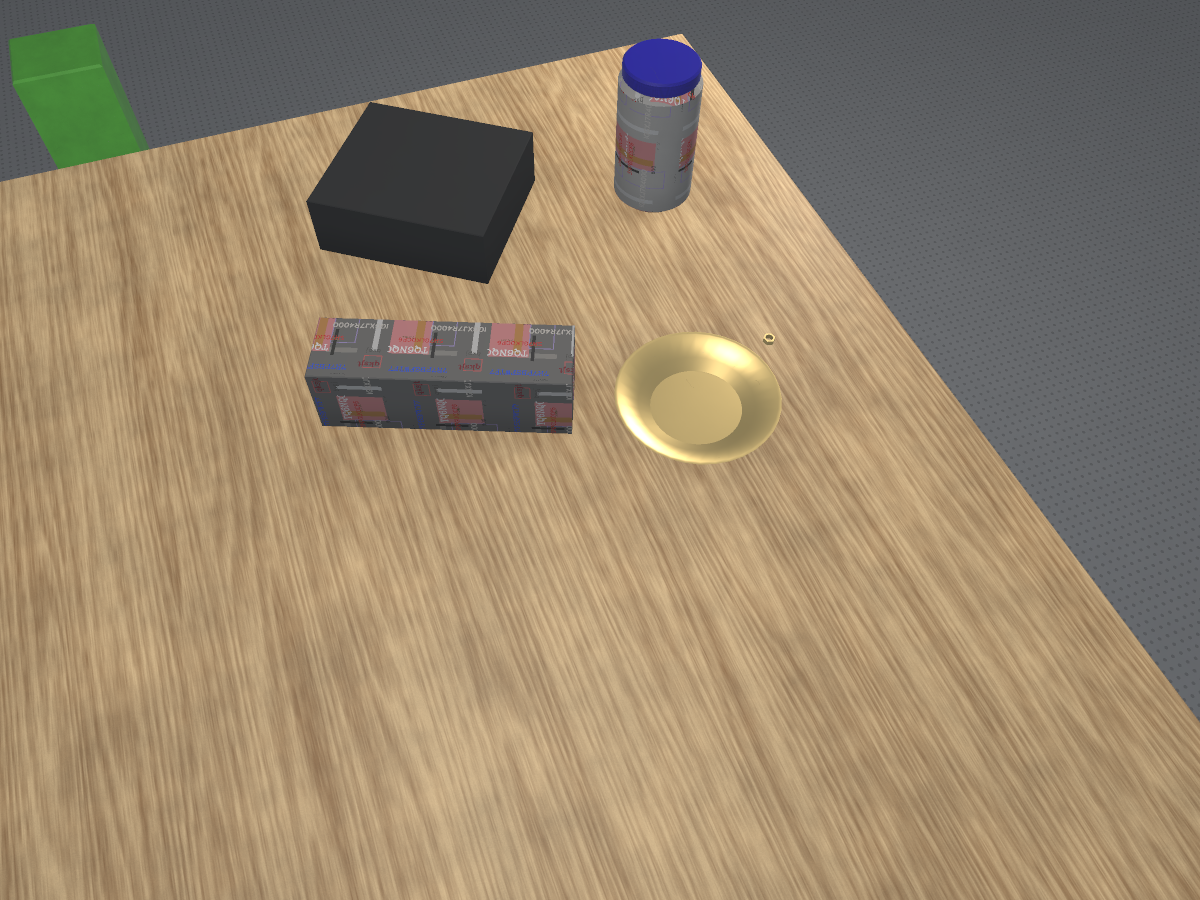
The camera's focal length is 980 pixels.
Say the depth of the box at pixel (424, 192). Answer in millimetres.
912 millimetres

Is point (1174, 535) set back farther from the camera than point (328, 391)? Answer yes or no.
yes

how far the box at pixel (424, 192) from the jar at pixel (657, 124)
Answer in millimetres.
225 millimetres

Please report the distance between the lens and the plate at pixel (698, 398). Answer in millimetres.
854 millimetres

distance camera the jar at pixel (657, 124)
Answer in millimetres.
898 millimetres

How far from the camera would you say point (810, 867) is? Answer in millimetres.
641 millimetres

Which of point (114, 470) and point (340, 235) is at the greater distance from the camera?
point (340, 235)

